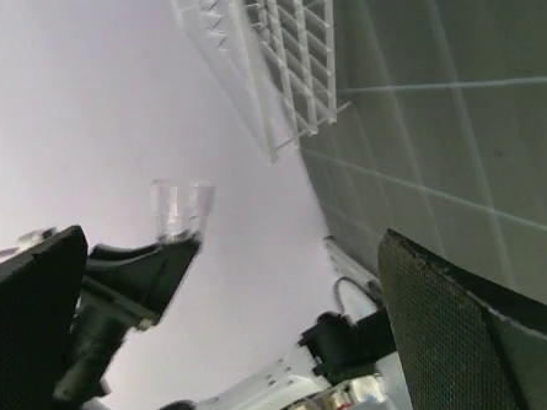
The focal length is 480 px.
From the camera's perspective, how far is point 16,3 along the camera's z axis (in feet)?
2.556

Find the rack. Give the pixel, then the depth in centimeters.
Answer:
(277, 6), 63.2 centimeters

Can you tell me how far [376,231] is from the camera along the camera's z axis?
2.246 feet

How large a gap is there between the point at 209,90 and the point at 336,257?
406 mm

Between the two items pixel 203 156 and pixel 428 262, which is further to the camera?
pixel 203 156

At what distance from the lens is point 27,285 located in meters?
0.101

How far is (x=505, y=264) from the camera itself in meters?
0.417

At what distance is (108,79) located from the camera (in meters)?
0.845

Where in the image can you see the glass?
[182, 211]

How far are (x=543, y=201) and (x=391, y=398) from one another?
784 millimetres

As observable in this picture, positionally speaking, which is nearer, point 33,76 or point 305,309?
point 33,76

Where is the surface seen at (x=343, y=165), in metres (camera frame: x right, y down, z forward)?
(0.099, -0.058, 0.693)

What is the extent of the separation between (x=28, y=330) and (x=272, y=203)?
87.3cm

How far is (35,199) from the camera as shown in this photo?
85.9cm

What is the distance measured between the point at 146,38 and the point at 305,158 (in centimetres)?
36.2

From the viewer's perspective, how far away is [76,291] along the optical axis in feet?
0.443

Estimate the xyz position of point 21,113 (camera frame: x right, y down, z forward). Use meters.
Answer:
(-0.451, -0.163, 0.821)

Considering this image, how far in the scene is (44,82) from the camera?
0.819 m

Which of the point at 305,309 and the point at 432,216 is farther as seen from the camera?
the point at 305,309
